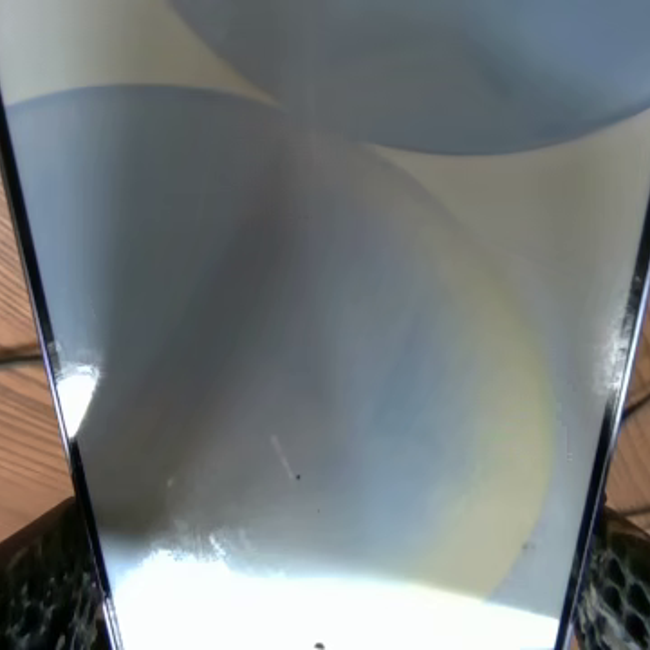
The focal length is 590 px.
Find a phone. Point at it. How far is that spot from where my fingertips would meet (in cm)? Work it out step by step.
Where the fingertips would meet: at (342, 533), depth ~ 9.5 cm
Phone: at (336, 186), depth ~ 6.5 cm
Forward = object depth - fingertip depth = 6.5 - 9.5 = -3.0 cm
Right of the fingertips ~ 0.0 cm
Down from the fingertips ~ -4.9 cm
Distance = sqrt(forward**2 + right**2 + down**2) = sqrt((-3.0)**2 + 0.0**2 + (-4.9)**2) = 5.7 cm
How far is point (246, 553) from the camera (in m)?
0.085
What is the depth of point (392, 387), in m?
0.075
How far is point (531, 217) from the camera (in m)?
0.065
